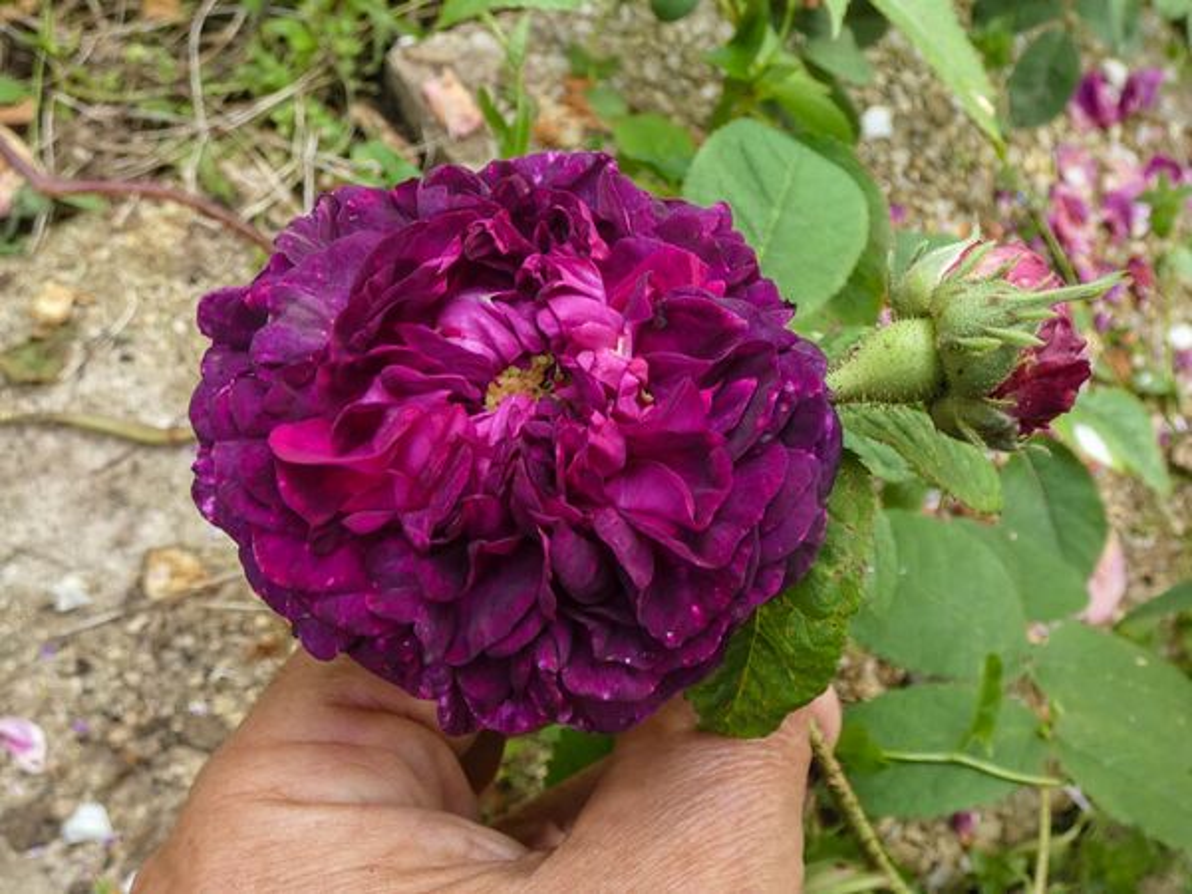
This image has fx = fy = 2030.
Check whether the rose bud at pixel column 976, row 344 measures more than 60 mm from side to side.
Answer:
no
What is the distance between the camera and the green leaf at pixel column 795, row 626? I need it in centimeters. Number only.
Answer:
26.2
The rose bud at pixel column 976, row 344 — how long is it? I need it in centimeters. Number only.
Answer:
3.6
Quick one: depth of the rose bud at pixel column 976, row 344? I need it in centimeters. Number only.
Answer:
24.3
